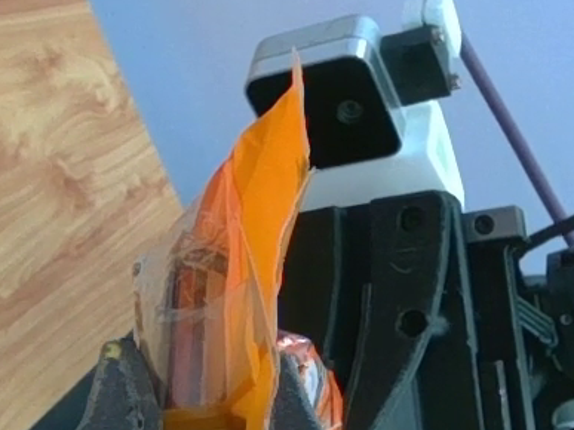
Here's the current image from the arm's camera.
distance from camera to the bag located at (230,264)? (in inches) 5.1 inches.
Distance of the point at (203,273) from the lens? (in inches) 5.1 inches.
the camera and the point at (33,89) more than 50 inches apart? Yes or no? No.
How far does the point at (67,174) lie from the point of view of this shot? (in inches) 27.0 inches.
